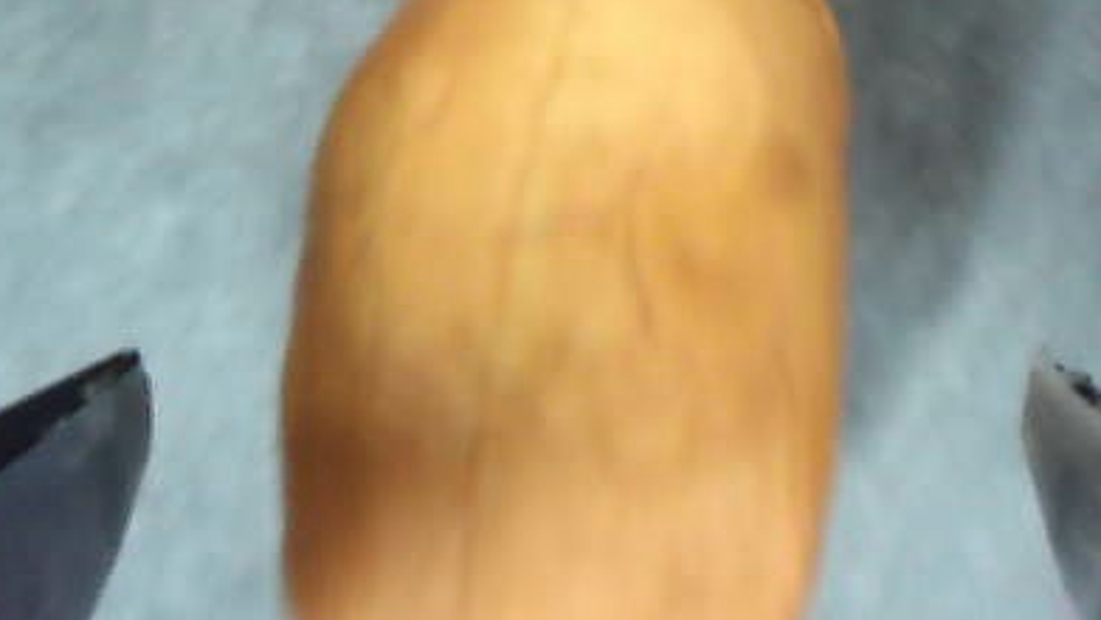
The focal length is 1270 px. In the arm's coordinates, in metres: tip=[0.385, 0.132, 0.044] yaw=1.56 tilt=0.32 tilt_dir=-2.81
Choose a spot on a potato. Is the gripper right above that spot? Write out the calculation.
Potato: pixel (564, 370)
Spot straight below the gripper: (612, 387)
Gap right in the picture ~ -0.001 m
Gap up in the picture ~ 0.009 m
Picture right, in the arm's axes = (cos(yaw), sin(yaw)) = (cos(1.56), sin(1.56)) = (0.011, 1.000)
Picture up, in the arm's axes = (-sin(yaw), cos(yaw)) = (-1.000, 0.011)
Move = gap right * picture right + gap up * picture up = -0.001 * (0.011, 1.000) + 0.009 * (-1.000, 0.011) = (-0.009, -0.001) m
Goal = tip + move = (0.385, 0.132) + (-0.009, -0.001) = (0.376, 0.131) m
Distance to move = sqrt((-0.009)**2 + (-0.001)**2) = 0.009 m
Lined up (within 0.02 m)? 0.009 < 0.02, so yes
